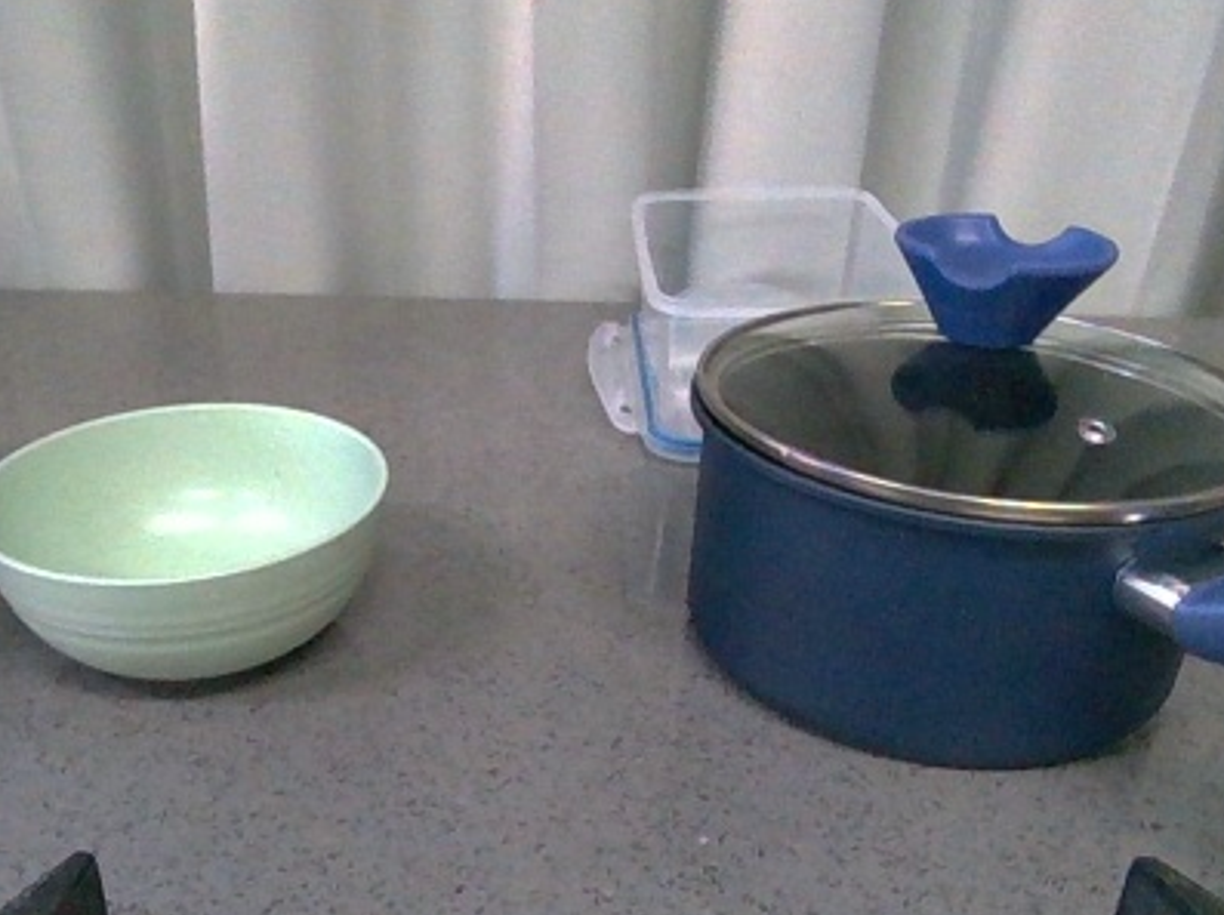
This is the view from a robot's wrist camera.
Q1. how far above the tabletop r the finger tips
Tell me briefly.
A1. The drop is 0.156 m.

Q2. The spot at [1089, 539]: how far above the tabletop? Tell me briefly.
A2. It's 0.081 m up.

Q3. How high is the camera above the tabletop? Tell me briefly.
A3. It's 0.227 m up.

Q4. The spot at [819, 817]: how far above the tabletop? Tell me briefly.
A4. Its height is 0.000 m.

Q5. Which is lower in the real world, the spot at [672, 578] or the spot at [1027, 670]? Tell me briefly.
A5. It's the spot at [672, 578].

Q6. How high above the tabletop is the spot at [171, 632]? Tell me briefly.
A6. It's 0.038 m up.

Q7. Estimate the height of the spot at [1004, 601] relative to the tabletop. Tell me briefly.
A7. Its height is 0.061 m.

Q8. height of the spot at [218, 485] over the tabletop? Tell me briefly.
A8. It's 0.029 m up.

